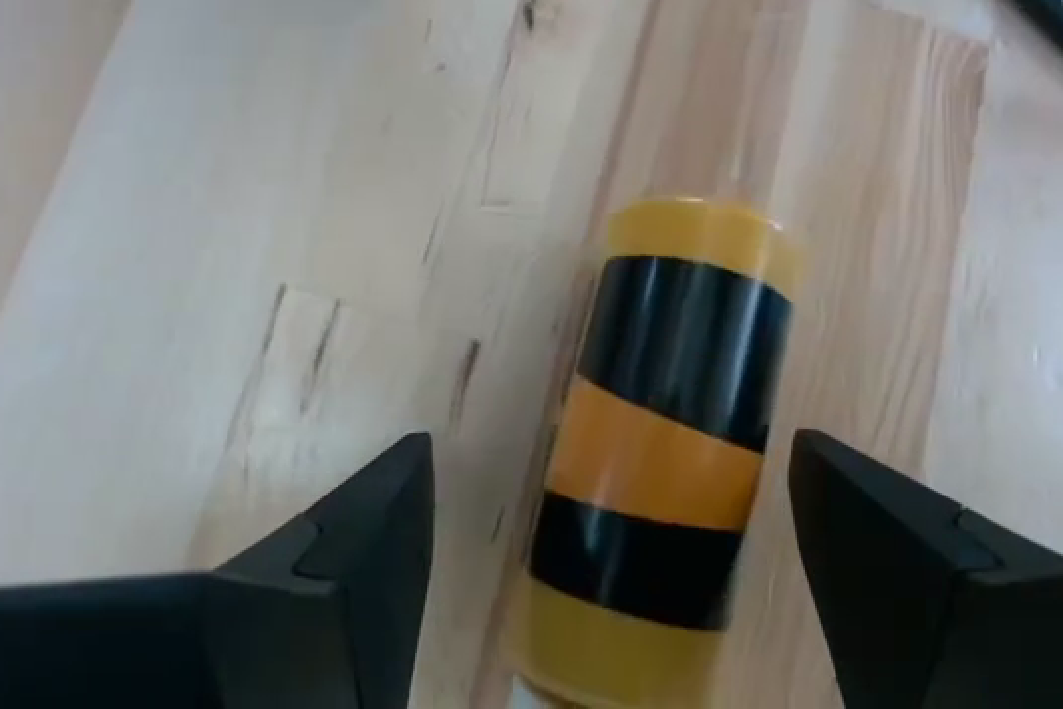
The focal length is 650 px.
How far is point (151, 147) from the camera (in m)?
0.116
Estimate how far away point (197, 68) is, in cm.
12.0
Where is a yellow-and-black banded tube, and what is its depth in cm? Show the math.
Pixel: (620, 590)
Endpoints: (559, 430), (758, 479)
Size in pixels = sqrt((758 - 559)**2 + (479 - 430)**2) = 205 px
True size ~ 3.2 cm
Distance = focal length * true size / size in pixels = 650 * 3.2 / 205 = 10.1 cm
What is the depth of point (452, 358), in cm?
11.8
